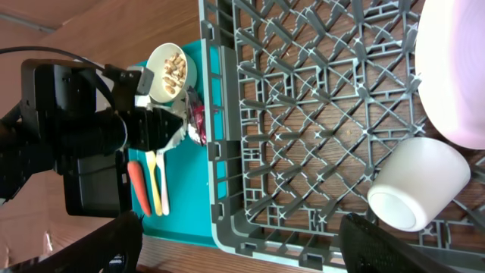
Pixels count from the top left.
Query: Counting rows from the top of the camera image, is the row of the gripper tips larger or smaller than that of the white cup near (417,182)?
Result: larger
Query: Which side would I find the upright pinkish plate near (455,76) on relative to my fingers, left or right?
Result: right
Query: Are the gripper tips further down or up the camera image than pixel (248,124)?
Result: down
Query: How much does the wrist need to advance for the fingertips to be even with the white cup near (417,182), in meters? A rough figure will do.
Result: 0.12 m
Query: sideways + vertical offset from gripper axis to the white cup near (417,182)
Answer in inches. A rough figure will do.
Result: right 7 in / down 3 in
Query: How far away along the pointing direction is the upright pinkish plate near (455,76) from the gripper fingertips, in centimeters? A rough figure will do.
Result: 18 cm
